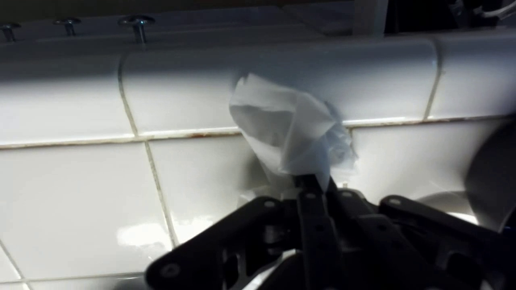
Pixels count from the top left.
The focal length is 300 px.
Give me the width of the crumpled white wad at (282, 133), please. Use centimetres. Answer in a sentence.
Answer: The breadth of the crumpled white wad at (282, 133) is about 4.6 cm.
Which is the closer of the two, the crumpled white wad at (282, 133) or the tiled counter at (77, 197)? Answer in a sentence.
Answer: The crumpled white wad at (282, 133) and the tiled counter at (77, 197) differ in depth, and the closer of them is the crumpled white wad.
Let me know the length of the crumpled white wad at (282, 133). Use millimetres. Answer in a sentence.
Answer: The real-world length of the crumpled white wad at (282, 133) comes to approximately 70 mm.
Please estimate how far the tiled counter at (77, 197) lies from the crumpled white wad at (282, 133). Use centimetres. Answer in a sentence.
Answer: The tiled counter at (77, 197) and the crumpled white wad at (282, 133) sit about 12.9 cm from each other.
